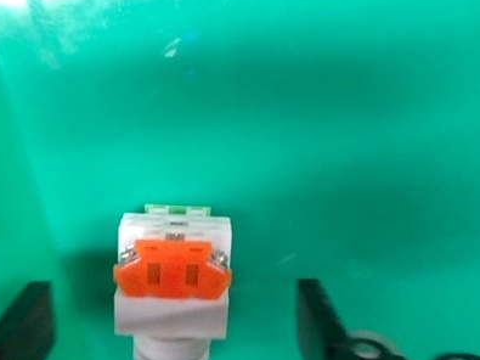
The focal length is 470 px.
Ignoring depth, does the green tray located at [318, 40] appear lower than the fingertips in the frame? No.
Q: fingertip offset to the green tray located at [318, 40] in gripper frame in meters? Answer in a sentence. Head 0.049 m to the right, 0.095 m up and 0.006 m forward.
